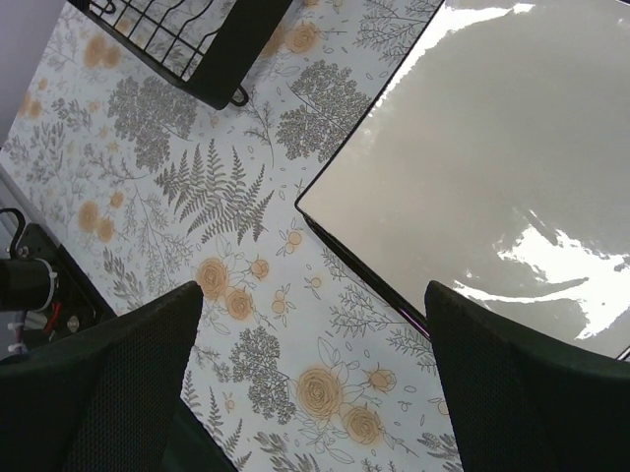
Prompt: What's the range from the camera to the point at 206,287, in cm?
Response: About 37.2cm

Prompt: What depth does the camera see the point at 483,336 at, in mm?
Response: About 96mm

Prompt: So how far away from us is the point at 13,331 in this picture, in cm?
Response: About 51.8cm

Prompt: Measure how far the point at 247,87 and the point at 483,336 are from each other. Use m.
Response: About 0.344m

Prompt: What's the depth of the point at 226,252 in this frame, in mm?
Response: About 364mm

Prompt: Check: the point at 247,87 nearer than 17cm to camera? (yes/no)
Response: No

